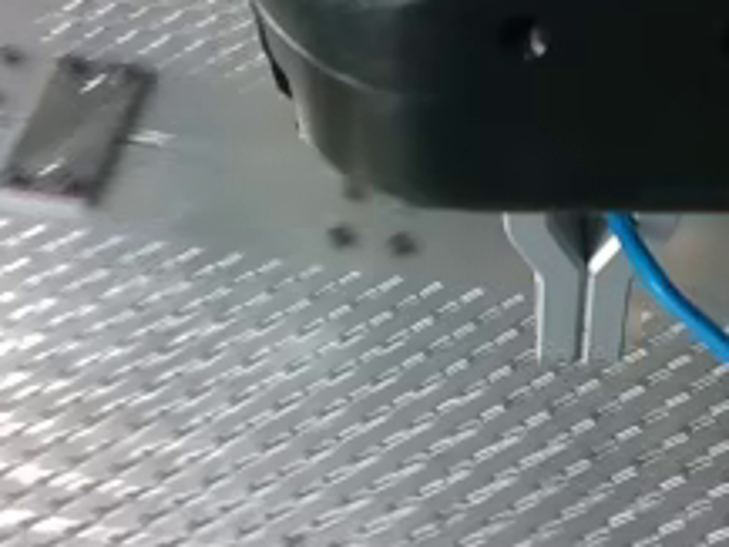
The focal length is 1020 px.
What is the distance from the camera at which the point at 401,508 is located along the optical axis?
1.409 feet

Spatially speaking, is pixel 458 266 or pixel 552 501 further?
pixel 458 266

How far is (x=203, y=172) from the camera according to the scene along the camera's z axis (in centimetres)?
54.5

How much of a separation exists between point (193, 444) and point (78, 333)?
0.275ft

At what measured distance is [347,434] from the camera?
453mm

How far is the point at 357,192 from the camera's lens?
527mm

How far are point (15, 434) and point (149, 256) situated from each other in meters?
0.103

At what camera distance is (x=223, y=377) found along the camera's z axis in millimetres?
476

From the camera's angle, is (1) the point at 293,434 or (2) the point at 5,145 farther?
(2) the point at 5,145

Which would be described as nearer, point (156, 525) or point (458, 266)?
point (156, 525)

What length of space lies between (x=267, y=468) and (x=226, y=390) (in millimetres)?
44

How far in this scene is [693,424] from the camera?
432mm

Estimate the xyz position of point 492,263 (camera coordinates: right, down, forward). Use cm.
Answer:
(6.2, -0.5, 49.3)

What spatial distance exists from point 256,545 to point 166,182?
204mm

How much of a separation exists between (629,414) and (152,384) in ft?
0.705

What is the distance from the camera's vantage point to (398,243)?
505 mm

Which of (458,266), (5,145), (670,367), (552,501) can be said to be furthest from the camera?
(5,145)

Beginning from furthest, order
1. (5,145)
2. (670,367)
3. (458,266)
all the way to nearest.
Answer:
(5,145)
(458,266)
(670,367)

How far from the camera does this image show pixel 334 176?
21.04 inches

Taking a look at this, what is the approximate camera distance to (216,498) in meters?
0.443

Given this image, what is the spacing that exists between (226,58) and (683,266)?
28.1cm

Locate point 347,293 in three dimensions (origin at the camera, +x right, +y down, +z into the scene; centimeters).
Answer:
(-0.8, 1.0, 49.3)

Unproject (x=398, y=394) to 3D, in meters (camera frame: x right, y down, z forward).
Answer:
(0.015, 0.054, 0.460)
